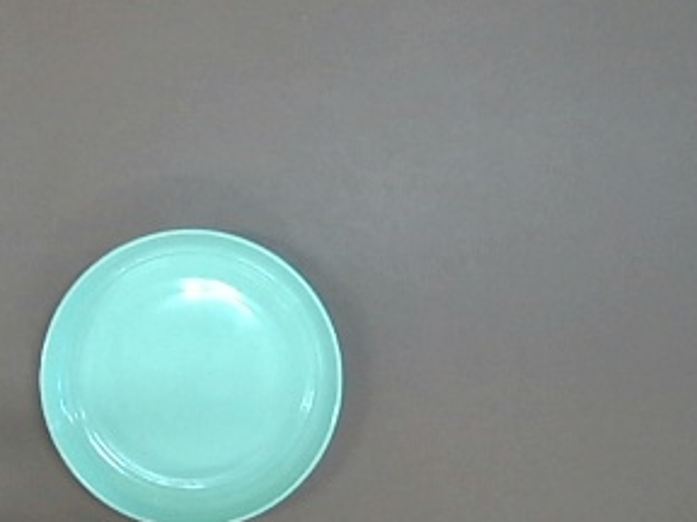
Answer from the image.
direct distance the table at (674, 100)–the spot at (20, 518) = 21 inches.
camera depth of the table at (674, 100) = 26 inches.
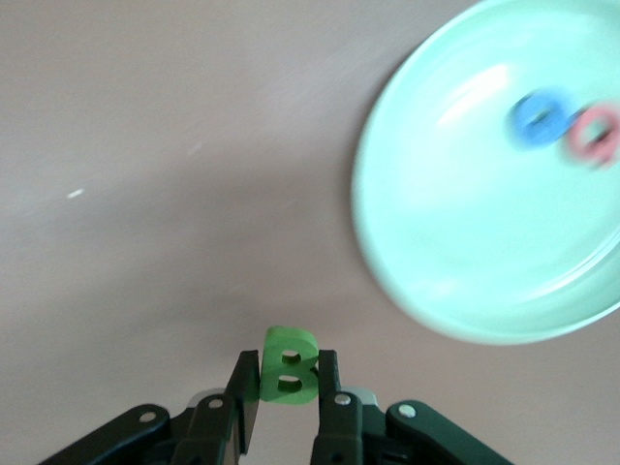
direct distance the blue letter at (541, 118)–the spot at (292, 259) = 7 inches.
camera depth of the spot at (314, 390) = 6 inches.
